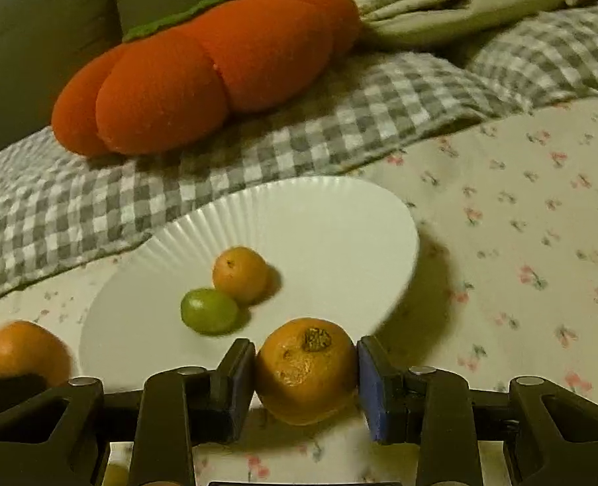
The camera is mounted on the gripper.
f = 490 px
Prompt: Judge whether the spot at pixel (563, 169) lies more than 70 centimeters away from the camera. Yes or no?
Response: no

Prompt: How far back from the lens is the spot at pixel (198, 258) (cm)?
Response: 35 centimeters

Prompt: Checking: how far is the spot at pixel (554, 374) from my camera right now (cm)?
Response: 20 centimeters

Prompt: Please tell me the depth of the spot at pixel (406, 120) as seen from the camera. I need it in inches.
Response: 16 inches

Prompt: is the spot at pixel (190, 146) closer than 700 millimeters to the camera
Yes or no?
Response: yes

